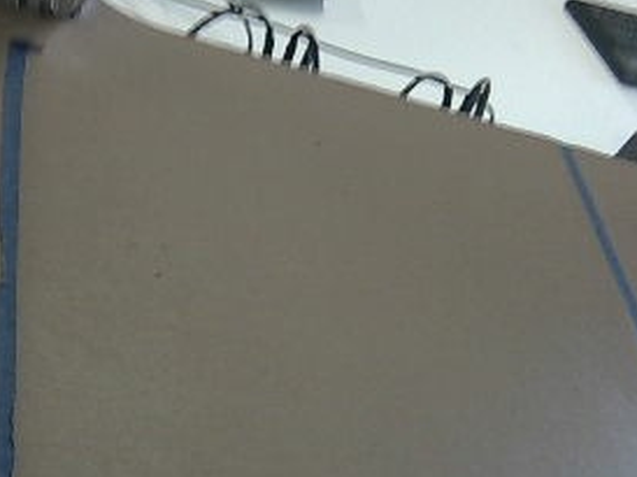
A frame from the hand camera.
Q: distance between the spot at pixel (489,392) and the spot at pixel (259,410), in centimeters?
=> It comes to 14.4 cm.
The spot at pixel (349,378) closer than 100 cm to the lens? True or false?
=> True
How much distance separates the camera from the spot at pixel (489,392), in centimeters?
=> The spot at pixel (489,392) sits about 57.6 cm away.
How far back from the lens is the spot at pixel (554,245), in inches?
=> The depth is 27.6 in.
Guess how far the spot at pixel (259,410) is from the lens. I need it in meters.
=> Estimated at 0.495 m.
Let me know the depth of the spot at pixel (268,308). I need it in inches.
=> It's about 21.4 in away.
